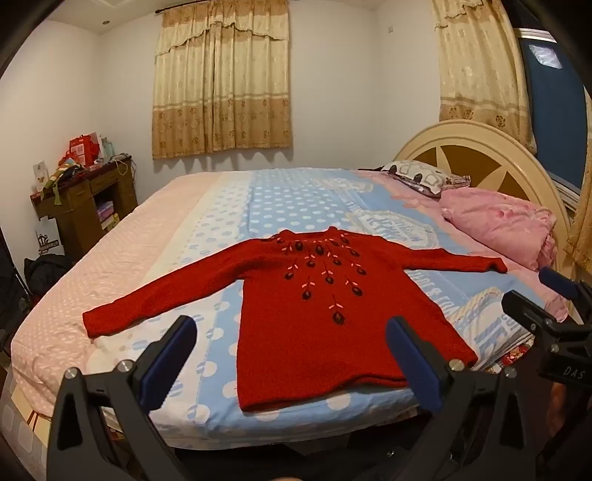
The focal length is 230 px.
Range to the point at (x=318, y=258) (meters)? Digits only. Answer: 0.558
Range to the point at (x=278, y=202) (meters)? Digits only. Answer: 0.927
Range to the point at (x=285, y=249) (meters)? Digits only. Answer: 0.586
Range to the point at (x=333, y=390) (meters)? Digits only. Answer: 0.245
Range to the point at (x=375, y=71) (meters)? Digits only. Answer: 1.816
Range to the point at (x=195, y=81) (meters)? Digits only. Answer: 1.657
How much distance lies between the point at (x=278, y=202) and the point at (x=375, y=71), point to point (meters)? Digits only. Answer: 2.289
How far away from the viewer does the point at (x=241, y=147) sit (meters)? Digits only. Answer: 2.119
